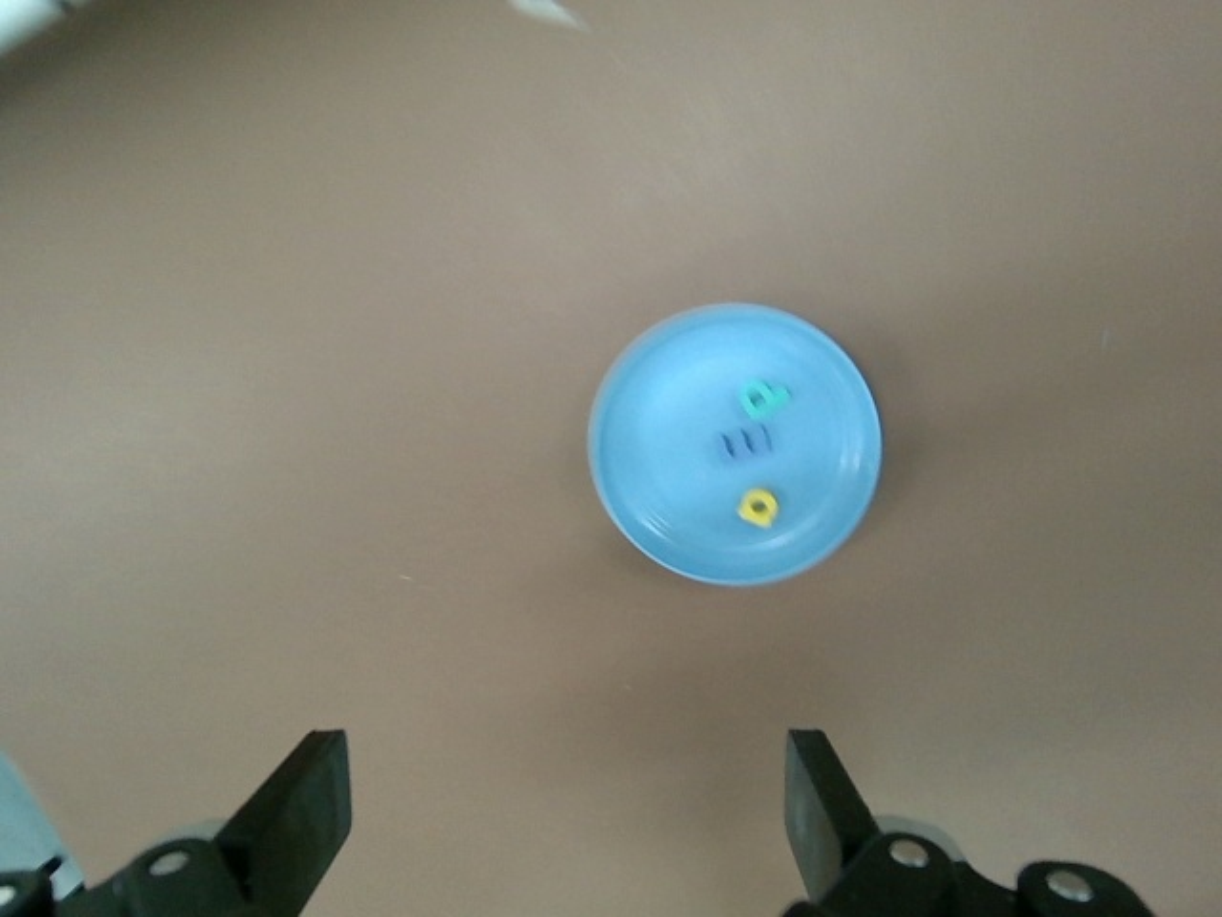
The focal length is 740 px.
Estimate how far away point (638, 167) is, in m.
0.491
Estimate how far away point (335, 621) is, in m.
0.623
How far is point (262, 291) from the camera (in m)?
0.554
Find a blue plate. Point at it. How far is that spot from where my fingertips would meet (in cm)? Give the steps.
Where the fingertips would meet: pixel (570, 746), depth: about 16.4 cm
Blue plate: pixel (736, 438), depth: about 52.1 cm
Ahead = object depth - fingertip depth = 52.1 - 16.4 = 35.7 cm
Right of the fingertips: about 9.4 cm
Down from the fingertips: about -8.2 cm
Distance = sqrt(ahead^2 + right^2 + down^2) = sqrt(35.7^2 + 9.4^2 + (-8.2)^2) = 37.8 cm
